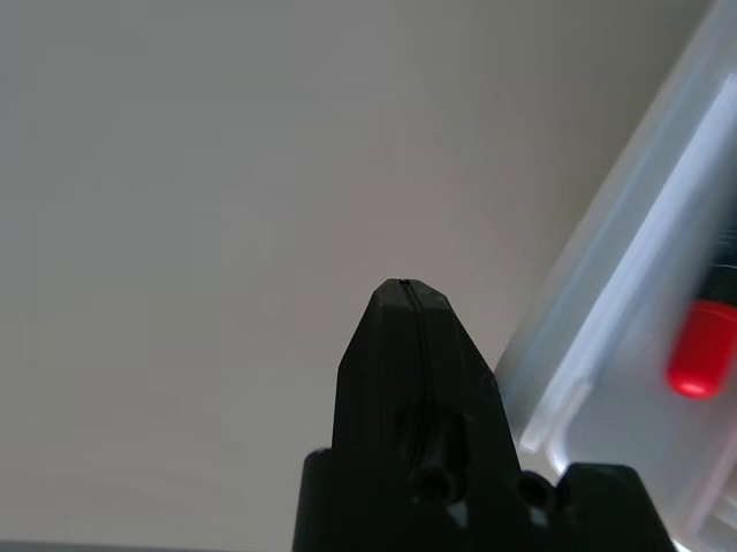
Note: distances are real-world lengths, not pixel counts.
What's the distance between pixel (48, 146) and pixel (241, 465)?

Taking depth into account, pixel (48, 146) and pixel (241, 465) are 21.8 cm apart.

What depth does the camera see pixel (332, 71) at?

Pixel (332, 71) is at a depth of 23.1 cm.

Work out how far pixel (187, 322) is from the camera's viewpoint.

The distance between the lens and pixel (187, 322) is 21.2 cm.

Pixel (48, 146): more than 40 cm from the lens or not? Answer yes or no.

No.

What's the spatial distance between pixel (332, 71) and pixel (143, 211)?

The Euclidean distance from pixel (332, 71) to pixel (143, 211) measures 12.0 cm.

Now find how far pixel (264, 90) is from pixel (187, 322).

From pixel (187, 322) to pixel (264, 90) it is 12.5 cm.

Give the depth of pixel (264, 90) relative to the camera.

The picture puts pixel (264, 90) at a depth of 23.8 cm.

